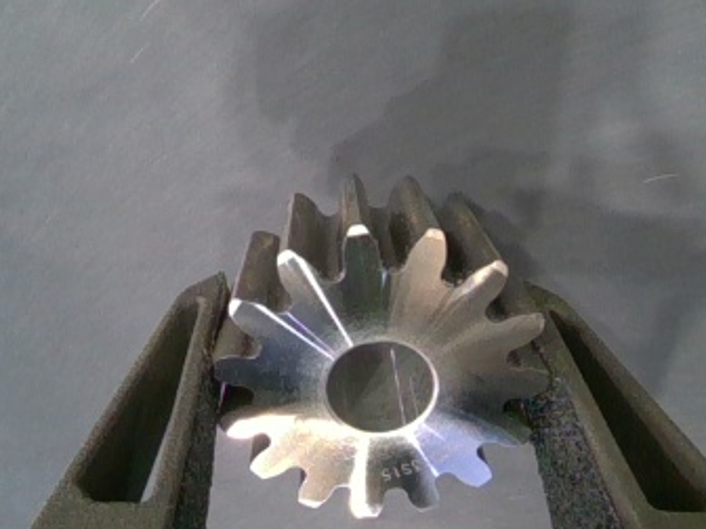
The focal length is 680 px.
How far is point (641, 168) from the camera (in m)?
0.148
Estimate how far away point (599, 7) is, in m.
0.133
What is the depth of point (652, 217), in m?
0.153
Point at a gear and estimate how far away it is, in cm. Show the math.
Position in the image: (379, 368)
Edge pixels: (215, 370), (543, 319)
Apparent span = sqrt((543 - 215)**2 + (370 - 319)**2) = 332 px
Physical span ~ 4.7 cm
Distance = focal length * physical span / apparent span = 680 * 4.7 / 332 = 9.6 cm
